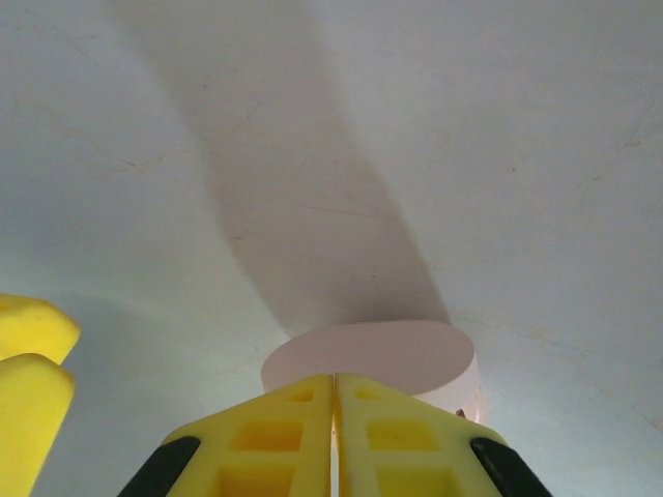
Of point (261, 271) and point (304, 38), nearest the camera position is point (304, 38).
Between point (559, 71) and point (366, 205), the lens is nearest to point (559, 71).
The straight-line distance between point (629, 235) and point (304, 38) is 0.114 metres.
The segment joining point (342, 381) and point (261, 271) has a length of 0.076 metres.
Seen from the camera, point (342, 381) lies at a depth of 0.085 metres.
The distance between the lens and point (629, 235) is 0.116 metres.
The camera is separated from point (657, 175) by 0.110 metres.
